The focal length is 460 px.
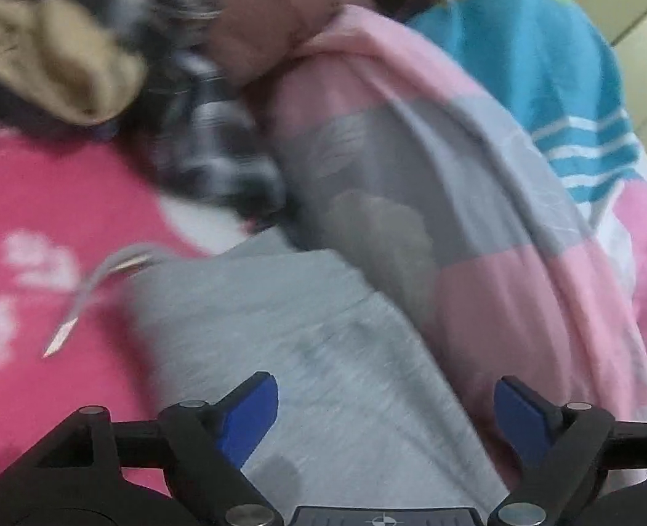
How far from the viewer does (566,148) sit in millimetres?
334

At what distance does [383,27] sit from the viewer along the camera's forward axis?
0.380 meters

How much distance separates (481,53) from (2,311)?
418 millimetres

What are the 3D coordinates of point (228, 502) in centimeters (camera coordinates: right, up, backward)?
(-1.7, -3.8, -6.7)

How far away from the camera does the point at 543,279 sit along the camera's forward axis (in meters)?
0.290

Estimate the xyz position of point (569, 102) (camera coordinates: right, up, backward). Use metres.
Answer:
(0.213, 0.145, -0.349)

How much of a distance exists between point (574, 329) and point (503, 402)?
0.200 m

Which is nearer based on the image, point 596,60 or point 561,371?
point 561,371

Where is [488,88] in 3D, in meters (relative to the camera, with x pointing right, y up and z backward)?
(0.139, 0.153, -0.364)

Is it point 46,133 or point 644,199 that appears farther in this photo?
point 644,199

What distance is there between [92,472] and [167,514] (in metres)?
0.020

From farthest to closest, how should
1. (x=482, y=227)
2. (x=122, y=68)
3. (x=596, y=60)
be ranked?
(x=596, y=60), (x=482, y=227), (x=122, y=68)

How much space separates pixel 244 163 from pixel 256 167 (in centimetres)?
1.1

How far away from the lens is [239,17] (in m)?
0.389

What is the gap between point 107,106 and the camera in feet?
0.831

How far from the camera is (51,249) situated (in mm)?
225

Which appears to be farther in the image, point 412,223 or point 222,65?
point 222,65

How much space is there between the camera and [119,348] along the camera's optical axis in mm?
216

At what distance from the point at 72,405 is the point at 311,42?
378mm

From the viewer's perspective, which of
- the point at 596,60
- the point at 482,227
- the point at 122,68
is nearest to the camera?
the point at 122,68

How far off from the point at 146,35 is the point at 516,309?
310 mm

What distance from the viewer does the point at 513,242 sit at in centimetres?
29.7

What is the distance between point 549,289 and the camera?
289 millimetres
